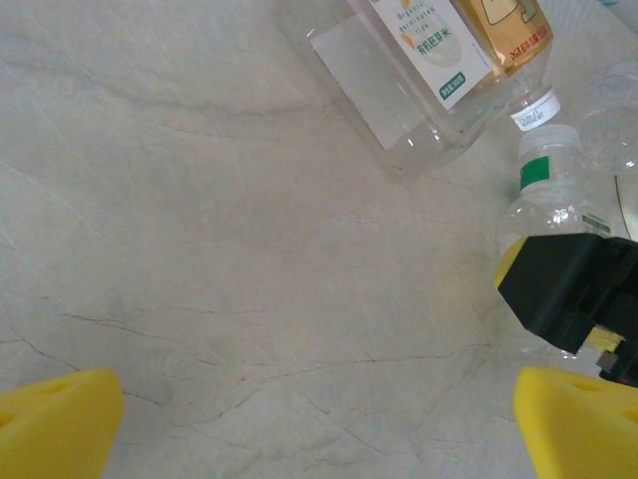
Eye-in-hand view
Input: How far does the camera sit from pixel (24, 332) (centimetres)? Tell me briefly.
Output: Around 15.2 centimetres.
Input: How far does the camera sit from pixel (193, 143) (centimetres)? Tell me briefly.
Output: Around 19.8 centimetres.
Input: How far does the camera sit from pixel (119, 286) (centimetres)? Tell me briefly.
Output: Around 17.0 centimetres.
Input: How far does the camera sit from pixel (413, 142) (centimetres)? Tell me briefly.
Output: Around 22.9 centimetres.
